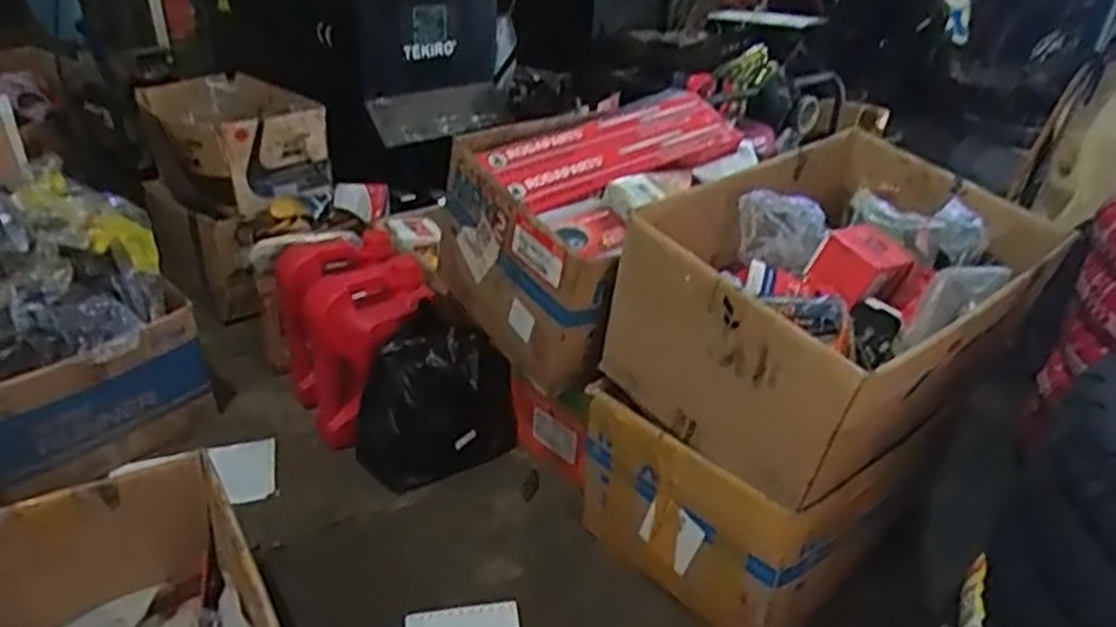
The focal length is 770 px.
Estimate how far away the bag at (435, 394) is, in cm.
118.9
